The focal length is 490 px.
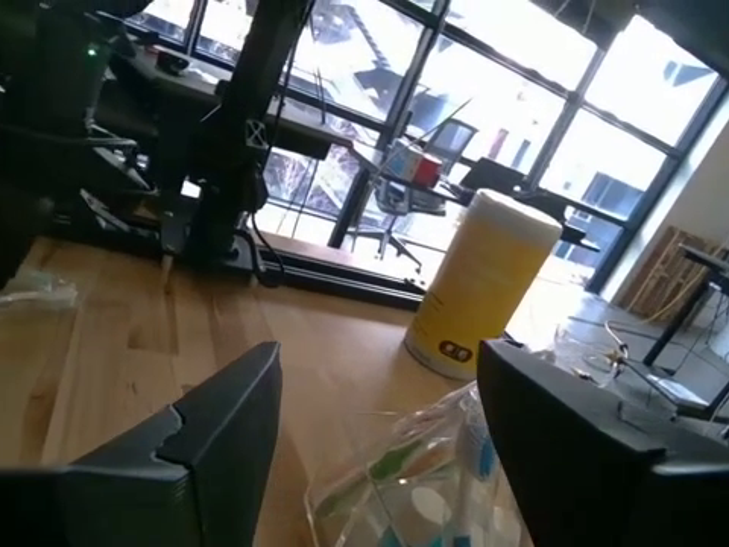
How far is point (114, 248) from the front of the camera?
53.7 cm

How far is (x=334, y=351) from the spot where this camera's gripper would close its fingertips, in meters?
0.441

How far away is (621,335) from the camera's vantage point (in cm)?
391.4

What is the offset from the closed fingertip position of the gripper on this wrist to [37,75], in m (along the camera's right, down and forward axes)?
(-0.222, -0.149, 0.203)

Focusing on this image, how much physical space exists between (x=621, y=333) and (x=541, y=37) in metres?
2.394

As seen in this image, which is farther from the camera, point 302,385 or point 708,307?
point 708,307

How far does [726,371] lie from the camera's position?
10.790ft

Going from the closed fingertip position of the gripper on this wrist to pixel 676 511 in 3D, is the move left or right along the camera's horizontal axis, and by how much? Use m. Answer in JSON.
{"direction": "right", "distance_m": 0.028}

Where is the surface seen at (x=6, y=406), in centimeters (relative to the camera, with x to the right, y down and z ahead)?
(-23.1, 8.6, 30.5)

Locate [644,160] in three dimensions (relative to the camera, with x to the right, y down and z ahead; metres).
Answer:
(2.588, -1.047, 4.650)

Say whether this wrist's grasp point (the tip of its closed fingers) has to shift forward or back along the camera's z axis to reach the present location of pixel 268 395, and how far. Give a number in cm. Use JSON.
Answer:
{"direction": "back", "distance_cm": 1.9}

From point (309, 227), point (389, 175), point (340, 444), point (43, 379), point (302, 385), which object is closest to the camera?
point (43, 379)

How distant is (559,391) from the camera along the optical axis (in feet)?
0.264

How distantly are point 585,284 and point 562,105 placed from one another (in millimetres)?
1796

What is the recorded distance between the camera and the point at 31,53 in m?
0.303

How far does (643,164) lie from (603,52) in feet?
3.965

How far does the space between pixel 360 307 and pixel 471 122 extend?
3.607 meters

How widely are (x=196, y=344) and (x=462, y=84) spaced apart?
12.490 feet

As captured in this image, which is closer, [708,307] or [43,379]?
[43,379]

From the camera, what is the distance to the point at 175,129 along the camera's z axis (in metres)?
0.860

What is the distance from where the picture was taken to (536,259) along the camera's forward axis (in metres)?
0.556

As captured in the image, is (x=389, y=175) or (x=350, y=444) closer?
(x=350, y=444)

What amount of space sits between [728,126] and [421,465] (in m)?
5.451

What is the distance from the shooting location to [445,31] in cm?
361.5

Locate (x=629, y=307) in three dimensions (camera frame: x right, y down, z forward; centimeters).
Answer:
(256.4, 33.3, 487.3)

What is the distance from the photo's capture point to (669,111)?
178.16 inches

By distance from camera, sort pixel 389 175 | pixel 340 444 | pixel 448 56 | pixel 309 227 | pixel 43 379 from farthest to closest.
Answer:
pixel 448 56
pixel 309 227
pixel 389 175
pixel 340 444
pixel 43 379
